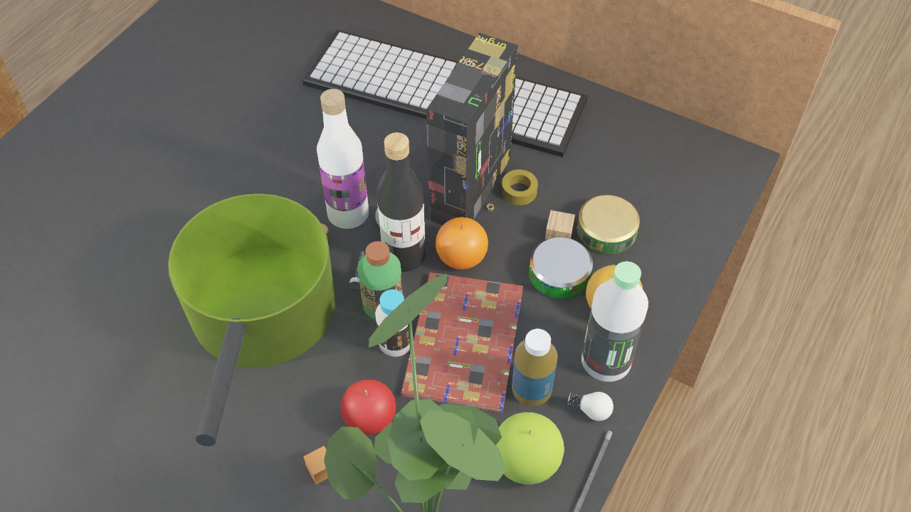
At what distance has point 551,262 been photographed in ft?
4.380

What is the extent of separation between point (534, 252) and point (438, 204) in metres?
0.151

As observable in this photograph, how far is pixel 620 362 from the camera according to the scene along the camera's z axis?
4.031ft

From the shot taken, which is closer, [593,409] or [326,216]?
[593,409]

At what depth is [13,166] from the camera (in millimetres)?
1482

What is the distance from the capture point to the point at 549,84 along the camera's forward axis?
1.587 m

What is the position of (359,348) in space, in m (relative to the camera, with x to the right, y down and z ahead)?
(-0.125, 0.121, 1.295)

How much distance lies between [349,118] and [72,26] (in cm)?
156.9

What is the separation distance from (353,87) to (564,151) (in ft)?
1.153

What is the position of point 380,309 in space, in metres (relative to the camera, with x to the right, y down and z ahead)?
(-0.094, 0.067, 1.231)

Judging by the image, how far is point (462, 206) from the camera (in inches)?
53.54

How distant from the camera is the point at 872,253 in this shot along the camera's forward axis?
2292 mm

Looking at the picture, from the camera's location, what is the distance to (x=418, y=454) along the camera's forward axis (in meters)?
0.899

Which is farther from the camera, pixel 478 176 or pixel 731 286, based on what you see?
pixel 731 286

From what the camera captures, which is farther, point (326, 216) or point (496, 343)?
point (326, 216)

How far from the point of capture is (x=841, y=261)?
2.278 meters

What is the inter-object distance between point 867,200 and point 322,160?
1.593m
